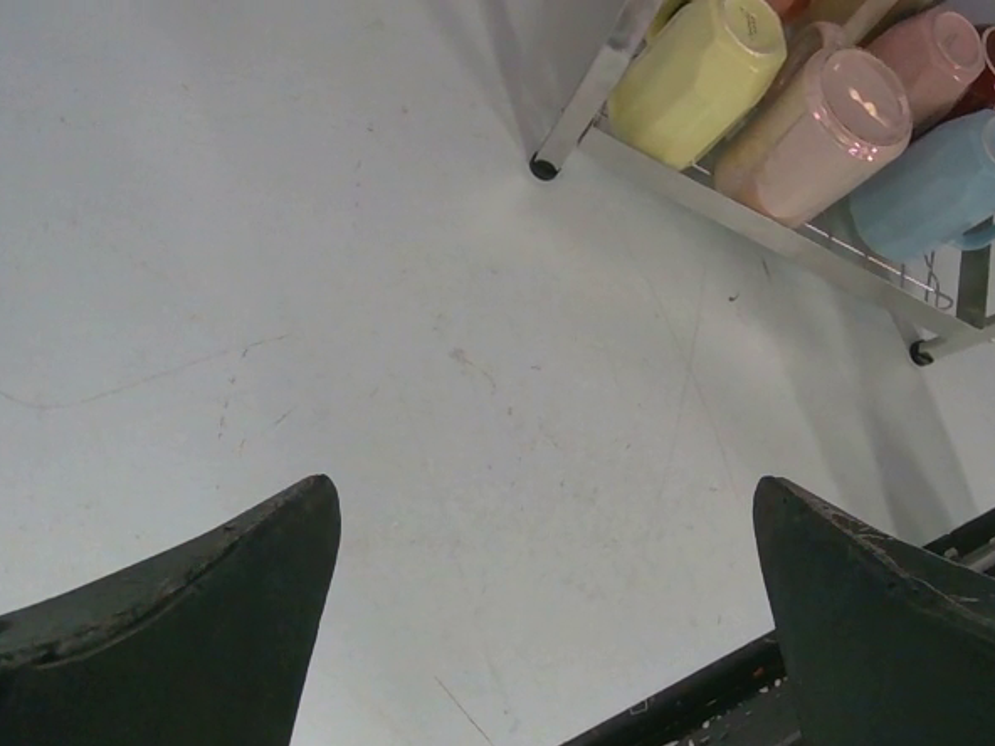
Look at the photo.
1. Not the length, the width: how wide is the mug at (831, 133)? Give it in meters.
Roughly 0.078 m.
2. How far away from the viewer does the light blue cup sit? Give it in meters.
Roughly 0.521 m.
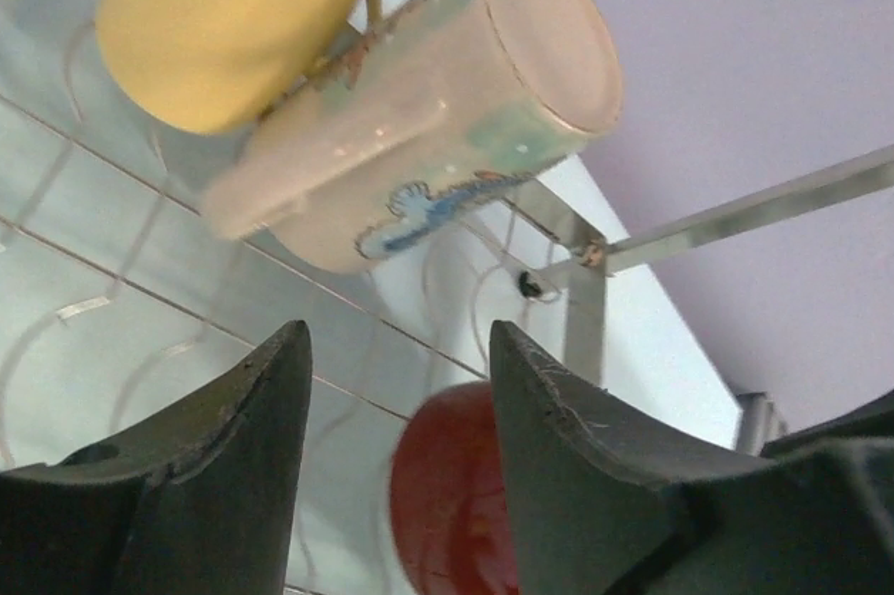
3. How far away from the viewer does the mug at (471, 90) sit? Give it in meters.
Roughly 0.188 m.
